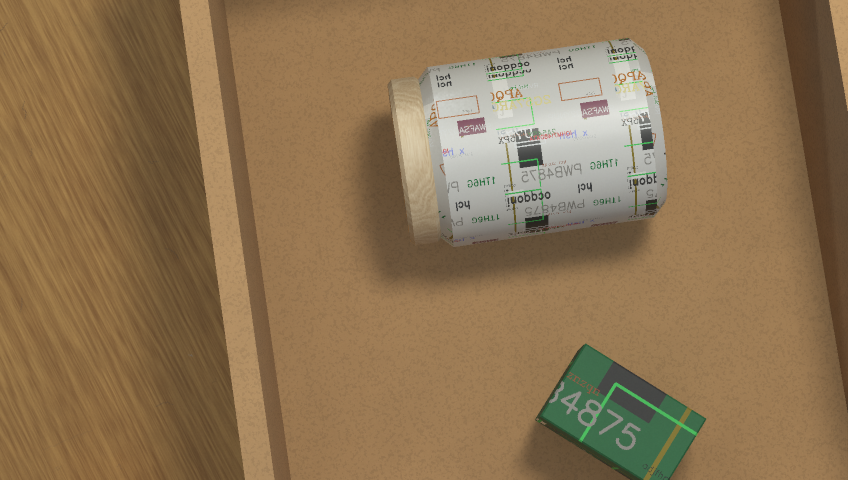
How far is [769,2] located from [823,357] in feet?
0.588

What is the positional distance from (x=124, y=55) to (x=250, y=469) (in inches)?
9.90

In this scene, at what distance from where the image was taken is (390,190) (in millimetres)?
1103

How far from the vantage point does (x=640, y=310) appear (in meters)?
1.096

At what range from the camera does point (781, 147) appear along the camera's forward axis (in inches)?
43.51

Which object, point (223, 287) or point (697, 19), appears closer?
point (223, 287)

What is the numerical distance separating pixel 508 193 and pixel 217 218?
13.7 centimetres

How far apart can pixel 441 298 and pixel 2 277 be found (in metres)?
0.218

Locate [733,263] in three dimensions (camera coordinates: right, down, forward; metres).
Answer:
(0.153, 0.012, 1.099)

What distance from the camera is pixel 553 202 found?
1.030 meters

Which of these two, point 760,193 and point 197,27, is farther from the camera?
point 760,193

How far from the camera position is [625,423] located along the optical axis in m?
1.036

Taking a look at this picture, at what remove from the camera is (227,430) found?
43.10 inches

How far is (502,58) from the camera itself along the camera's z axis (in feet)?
3.441

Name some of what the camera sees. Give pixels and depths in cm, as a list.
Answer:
- box (619, 417): 103.6 cm

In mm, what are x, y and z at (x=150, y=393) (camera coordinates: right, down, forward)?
(-135, 76, 1097)

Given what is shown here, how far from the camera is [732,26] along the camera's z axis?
1112mm

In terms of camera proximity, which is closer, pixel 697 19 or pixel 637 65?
pixel 637 65
